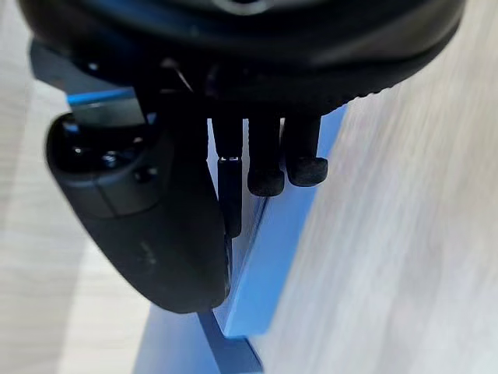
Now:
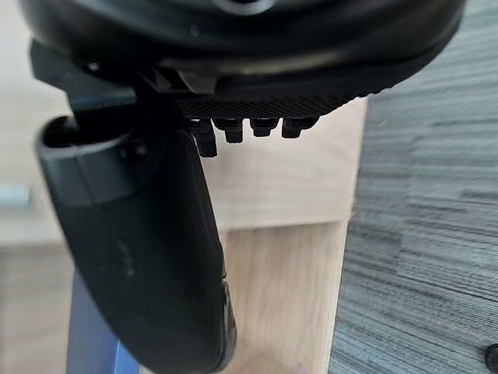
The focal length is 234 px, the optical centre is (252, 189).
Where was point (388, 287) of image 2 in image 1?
out of view
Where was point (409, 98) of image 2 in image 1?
out of view
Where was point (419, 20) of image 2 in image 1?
on the gripper
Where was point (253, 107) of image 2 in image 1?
on the gripper
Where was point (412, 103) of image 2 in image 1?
out of view
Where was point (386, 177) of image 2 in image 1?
out of view
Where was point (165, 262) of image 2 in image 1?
on the gripper
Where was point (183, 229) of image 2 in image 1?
on the gripper
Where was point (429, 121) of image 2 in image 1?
out of view
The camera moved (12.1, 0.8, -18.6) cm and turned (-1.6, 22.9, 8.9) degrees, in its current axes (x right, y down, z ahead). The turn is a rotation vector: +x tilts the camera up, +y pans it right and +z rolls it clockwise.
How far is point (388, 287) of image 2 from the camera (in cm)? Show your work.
Same point in image 1: out of view, so can't triangulate
Depth by eye ≈ 54.3 cm
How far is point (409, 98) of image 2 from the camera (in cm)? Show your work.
Same point in image 1: out of view, so can't triangulate
Depth by eye ≈ 55.3 cm
